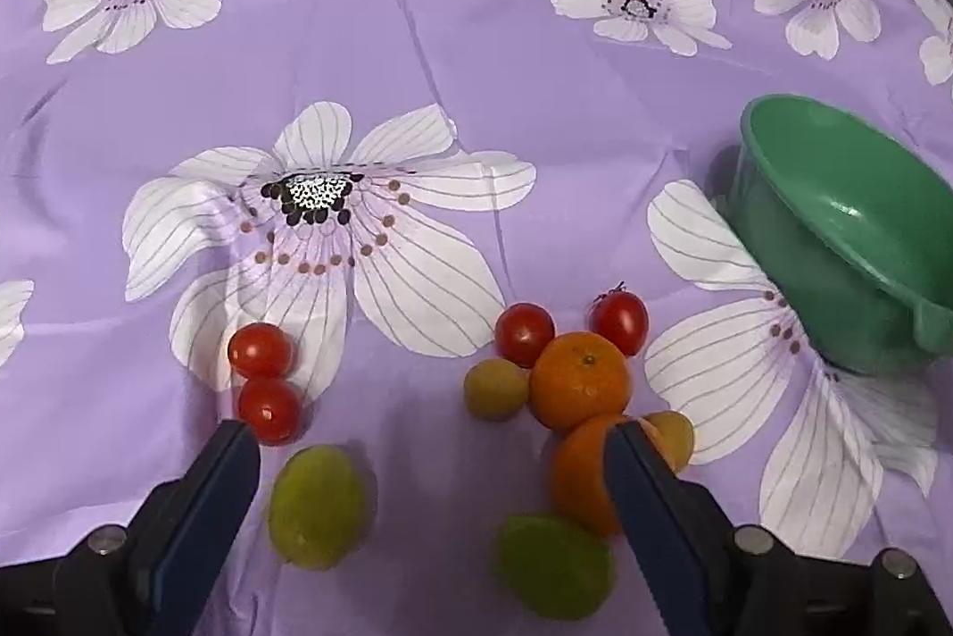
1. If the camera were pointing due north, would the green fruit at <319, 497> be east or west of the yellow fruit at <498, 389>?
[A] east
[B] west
[B]
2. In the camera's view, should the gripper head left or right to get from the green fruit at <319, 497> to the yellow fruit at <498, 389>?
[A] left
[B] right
[B]
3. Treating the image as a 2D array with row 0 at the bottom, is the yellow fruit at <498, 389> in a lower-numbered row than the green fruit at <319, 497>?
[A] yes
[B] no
[B]
